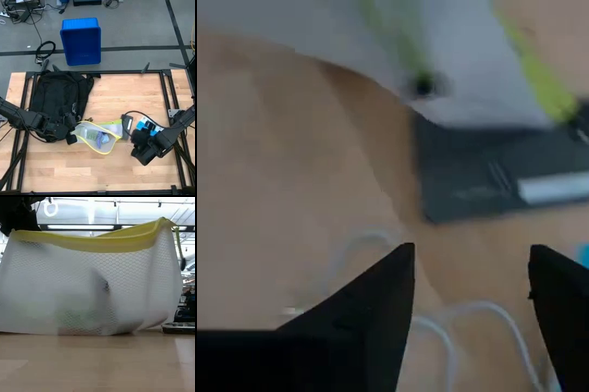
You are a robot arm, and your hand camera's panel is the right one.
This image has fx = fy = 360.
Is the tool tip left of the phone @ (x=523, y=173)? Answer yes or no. yes
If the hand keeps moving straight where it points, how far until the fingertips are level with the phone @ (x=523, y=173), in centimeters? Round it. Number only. 13
